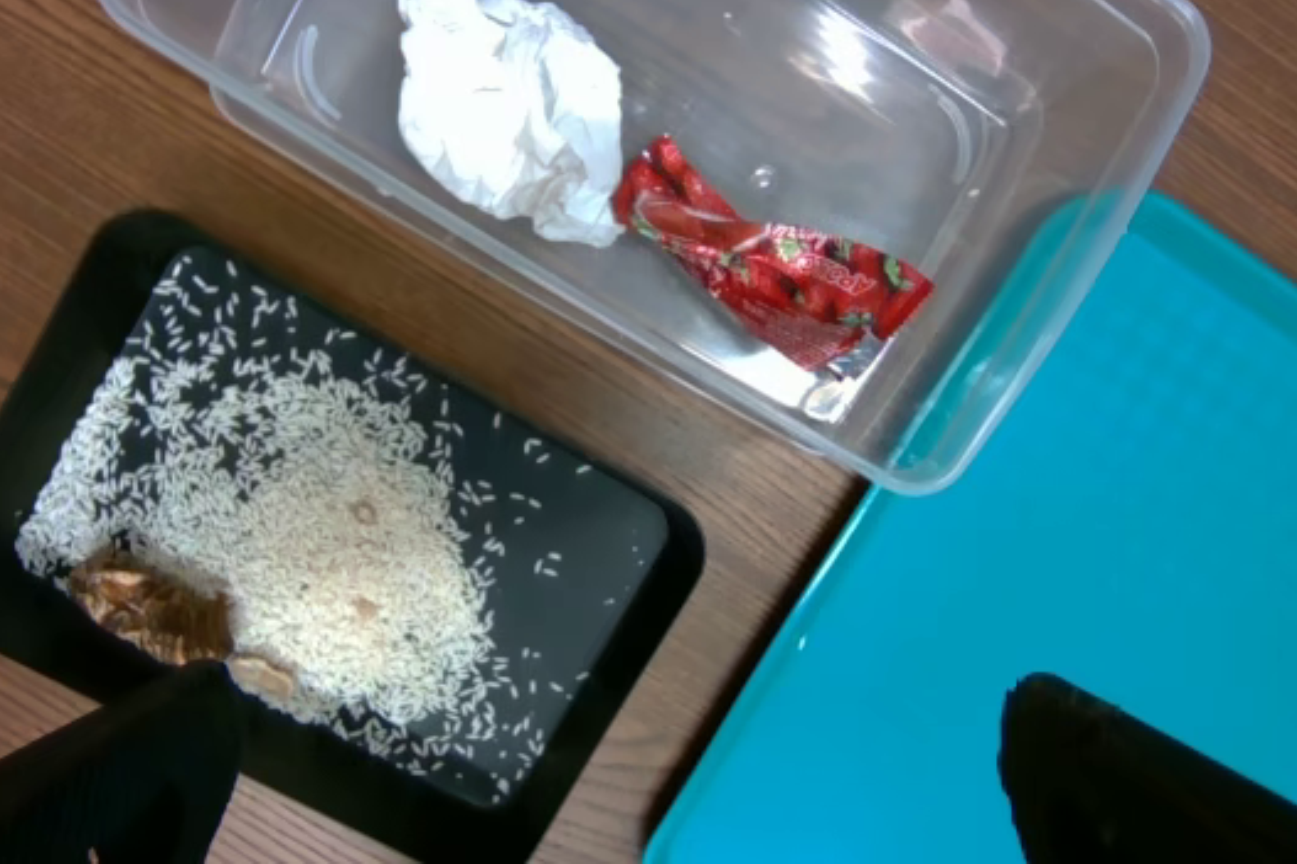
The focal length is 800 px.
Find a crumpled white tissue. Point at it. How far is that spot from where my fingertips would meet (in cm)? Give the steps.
Where the fingertips would meet: at (618, 706), depth ≈ 9.5 cm
Crumpled white tissue: at (500, 102), depth ≈ 30.3 cm
Ahead = object depth - fingertip depth = 30.3 - 9.5 = 20.8 cm
Right of the fingertips ≈ -4.7 cm
Down from the fingertips ≈ -15.6 cm
Distance = √(ahead² + right² + down²) = √(20.8² + (-4.7)² + (-15.6)²) = 26.4 cm
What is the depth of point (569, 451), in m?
0.36
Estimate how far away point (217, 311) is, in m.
0.34
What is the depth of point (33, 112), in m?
0.33
